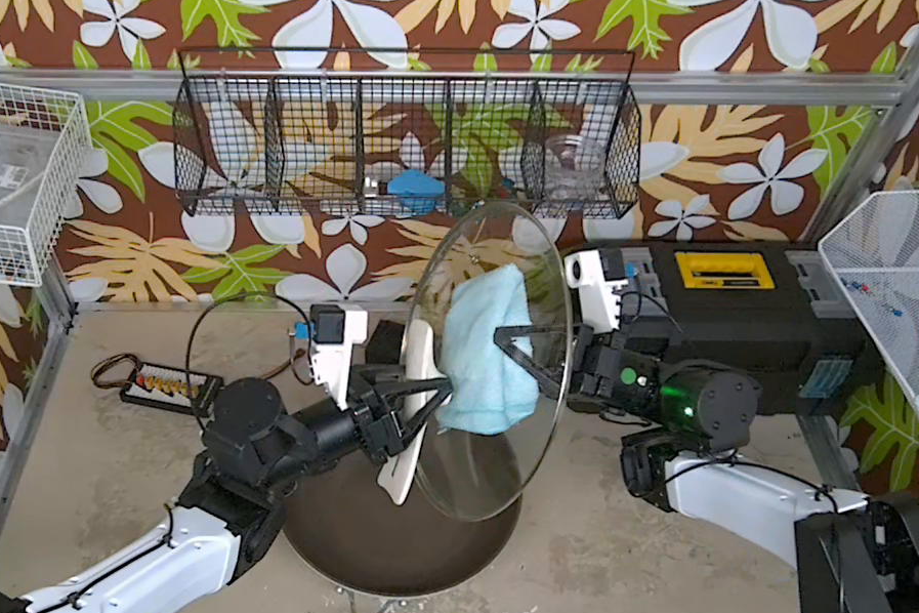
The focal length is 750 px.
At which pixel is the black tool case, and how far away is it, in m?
(782, 310), 0.999 m
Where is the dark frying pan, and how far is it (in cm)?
(377, 548), 90.7 cm
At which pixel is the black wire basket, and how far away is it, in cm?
(364, 132), 98.6 cm
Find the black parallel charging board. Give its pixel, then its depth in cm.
(153, 385), 110.8 cm
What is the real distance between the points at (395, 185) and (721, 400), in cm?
51.2
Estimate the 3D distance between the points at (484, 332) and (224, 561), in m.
0.301
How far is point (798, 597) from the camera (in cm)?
52.8
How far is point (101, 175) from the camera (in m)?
1.075
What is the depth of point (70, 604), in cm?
48.4
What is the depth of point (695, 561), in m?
0.960
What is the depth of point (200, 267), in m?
1.224
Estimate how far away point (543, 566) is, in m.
0.949
